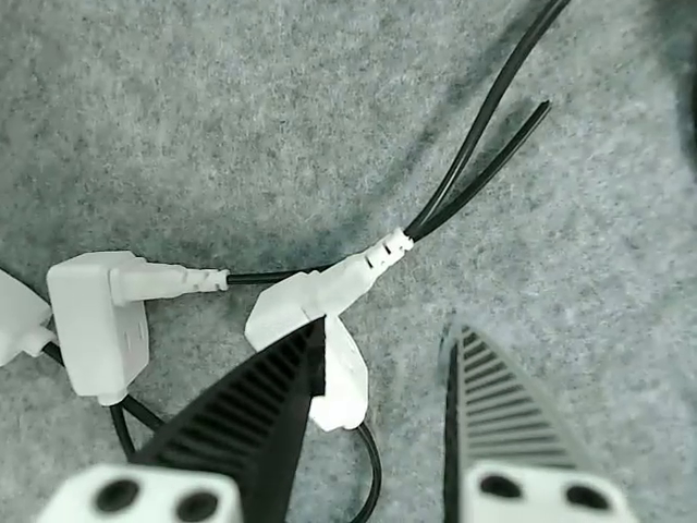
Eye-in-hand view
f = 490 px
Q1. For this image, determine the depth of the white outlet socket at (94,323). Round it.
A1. 17 cm

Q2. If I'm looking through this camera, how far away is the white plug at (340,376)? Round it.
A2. 15 cm

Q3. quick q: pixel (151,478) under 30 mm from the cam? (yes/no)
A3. no

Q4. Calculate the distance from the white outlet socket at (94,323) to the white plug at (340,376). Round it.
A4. 9 cm

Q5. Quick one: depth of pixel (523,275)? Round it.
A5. 17 cm

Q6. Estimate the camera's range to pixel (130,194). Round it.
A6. 18 cm

